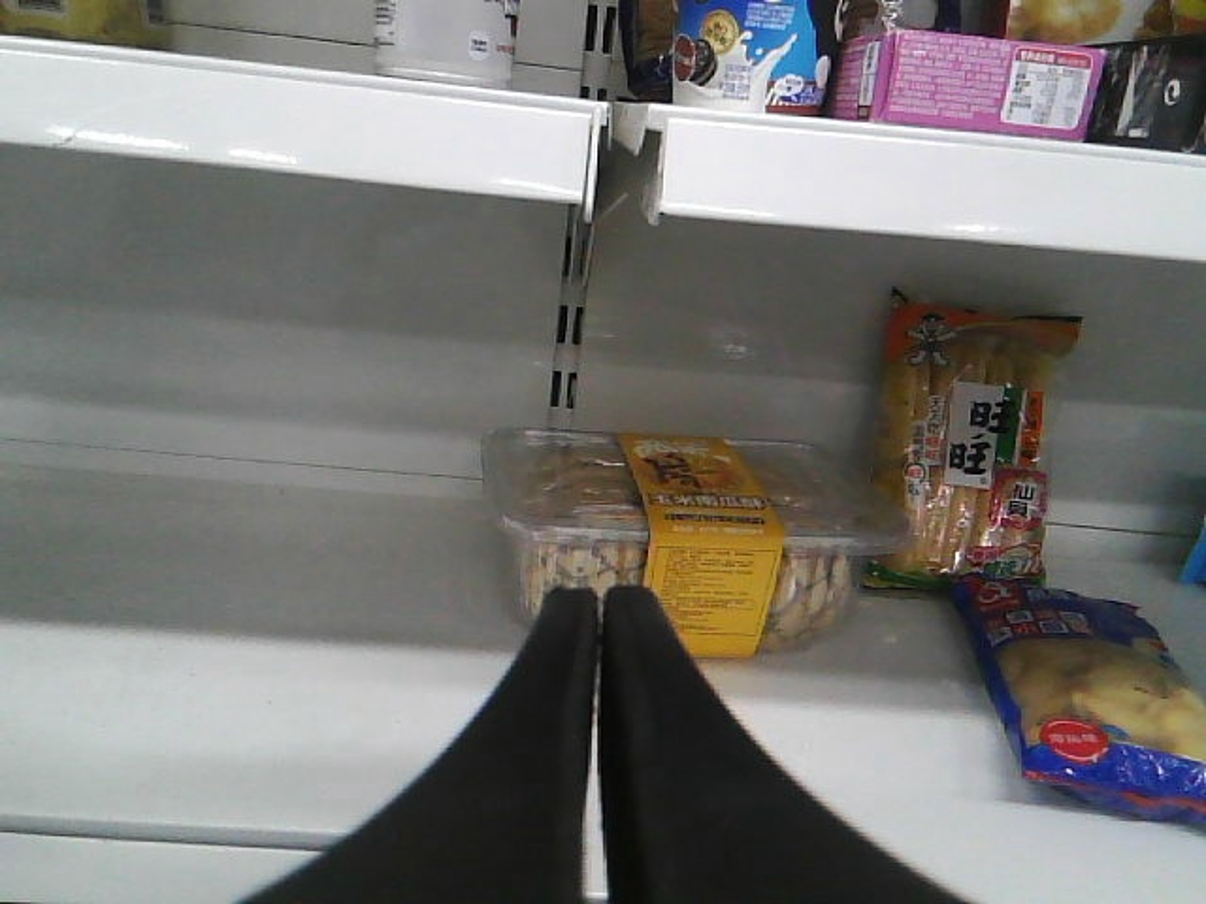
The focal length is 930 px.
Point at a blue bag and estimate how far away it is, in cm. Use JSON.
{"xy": [1084, 699], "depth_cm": 48.8}
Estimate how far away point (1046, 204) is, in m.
0.291
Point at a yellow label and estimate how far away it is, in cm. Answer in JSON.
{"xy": [660, 537], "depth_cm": 50.4}
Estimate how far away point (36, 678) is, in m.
0.475
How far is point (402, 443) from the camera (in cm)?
71.0
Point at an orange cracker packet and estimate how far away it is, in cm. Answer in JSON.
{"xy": [965, 454], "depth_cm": 65.0}
